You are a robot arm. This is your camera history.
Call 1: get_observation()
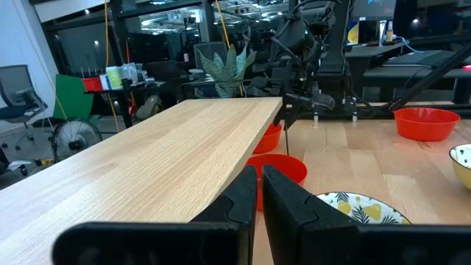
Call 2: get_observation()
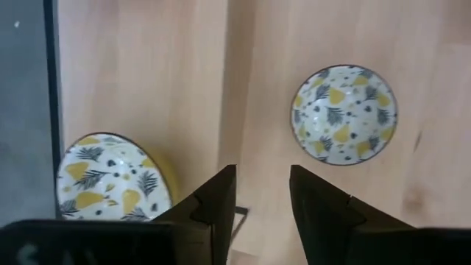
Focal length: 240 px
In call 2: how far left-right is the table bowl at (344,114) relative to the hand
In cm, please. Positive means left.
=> -13.8
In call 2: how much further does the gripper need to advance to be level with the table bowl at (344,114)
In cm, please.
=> 22.5
